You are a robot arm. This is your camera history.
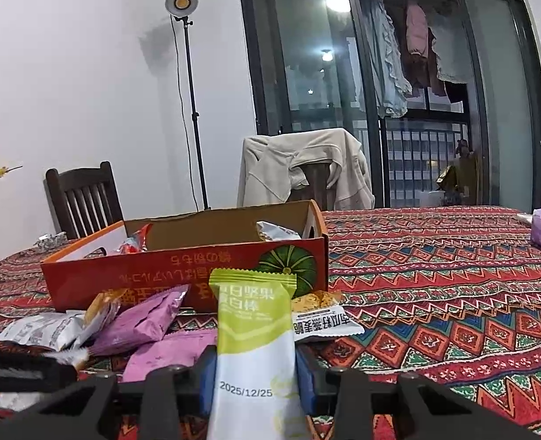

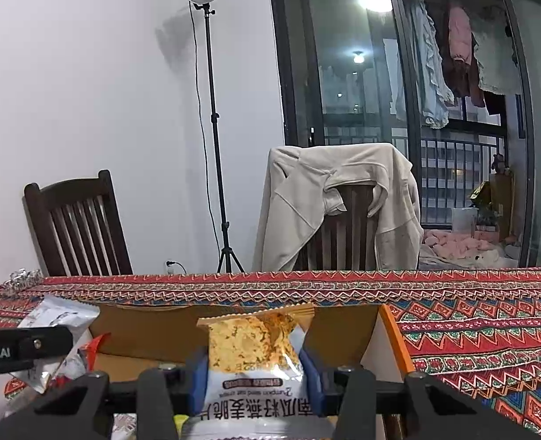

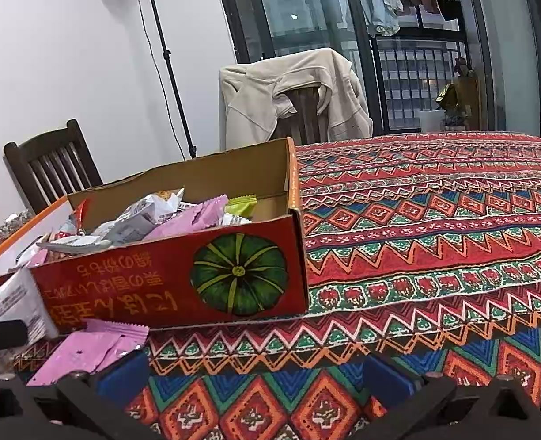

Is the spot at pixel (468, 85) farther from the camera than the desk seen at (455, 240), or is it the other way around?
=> spot at pixel (468, 85)
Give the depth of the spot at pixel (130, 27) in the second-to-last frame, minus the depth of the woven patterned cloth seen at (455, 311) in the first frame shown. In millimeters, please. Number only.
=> 993
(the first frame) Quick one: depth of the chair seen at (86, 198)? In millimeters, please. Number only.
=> 1107
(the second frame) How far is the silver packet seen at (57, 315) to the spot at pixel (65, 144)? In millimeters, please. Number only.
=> 941
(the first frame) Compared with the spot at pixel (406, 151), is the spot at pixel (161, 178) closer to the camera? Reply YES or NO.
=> YES
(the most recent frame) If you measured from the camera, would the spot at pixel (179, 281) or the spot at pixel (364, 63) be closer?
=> spot at pixel (179, 281)
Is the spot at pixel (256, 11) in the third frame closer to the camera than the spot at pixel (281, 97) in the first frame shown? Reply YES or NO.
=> YES
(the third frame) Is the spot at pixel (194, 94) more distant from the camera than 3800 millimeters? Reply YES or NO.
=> NO
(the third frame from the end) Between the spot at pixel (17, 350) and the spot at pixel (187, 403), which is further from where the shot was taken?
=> spot at pixel (17, 350)
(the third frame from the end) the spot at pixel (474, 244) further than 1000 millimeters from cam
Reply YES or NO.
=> NO
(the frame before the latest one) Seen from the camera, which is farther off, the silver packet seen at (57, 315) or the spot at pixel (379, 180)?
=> spot at pixel (379, 180)
